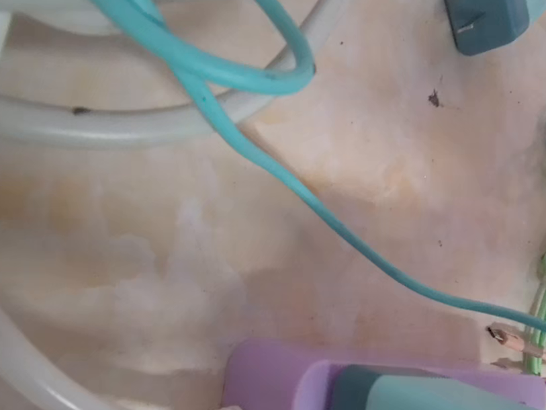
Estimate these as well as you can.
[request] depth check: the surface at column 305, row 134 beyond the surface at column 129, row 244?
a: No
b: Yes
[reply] b: Yes
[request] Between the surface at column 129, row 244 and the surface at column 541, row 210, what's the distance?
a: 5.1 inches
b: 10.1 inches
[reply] b: 10.1 inches
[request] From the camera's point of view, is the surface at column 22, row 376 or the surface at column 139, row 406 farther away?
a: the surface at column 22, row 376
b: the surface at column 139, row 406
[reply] b: the surface at column 139, row 406
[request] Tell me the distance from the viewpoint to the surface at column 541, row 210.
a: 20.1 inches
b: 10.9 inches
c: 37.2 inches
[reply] b: 10.9 inches
